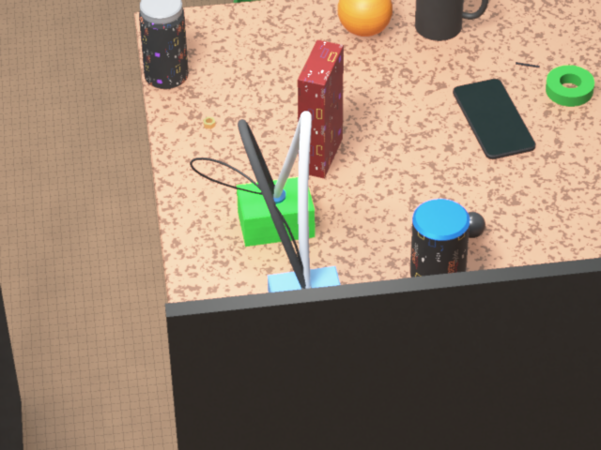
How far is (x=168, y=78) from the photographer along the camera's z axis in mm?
2821

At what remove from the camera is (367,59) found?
288.6 cm

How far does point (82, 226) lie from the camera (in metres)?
3.916

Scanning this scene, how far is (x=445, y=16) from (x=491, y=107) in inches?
6.77

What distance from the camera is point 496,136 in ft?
9.044

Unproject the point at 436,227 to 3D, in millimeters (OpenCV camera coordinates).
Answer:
(174, 3, 2493)

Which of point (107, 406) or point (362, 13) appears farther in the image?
point (107, 406)

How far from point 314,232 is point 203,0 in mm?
1871

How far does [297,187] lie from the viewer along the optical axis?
2.621 m

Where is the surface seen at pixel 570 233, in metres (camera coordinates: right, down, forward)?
(0.365, 0.012, 2.635)

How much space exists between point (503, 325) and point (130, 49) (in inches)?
87.38

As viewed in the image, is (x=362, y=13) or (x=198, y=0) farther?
(x=198, y=0)

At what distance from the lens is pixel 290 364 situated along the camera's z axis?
2.214m

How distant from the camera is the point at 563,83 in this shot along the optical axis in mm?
2844

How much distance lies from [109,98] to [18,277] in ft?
1.767

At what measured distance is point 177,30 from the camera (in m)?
2.768

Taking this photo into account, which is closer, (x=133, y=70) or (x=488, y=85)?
(x=488, y=85)
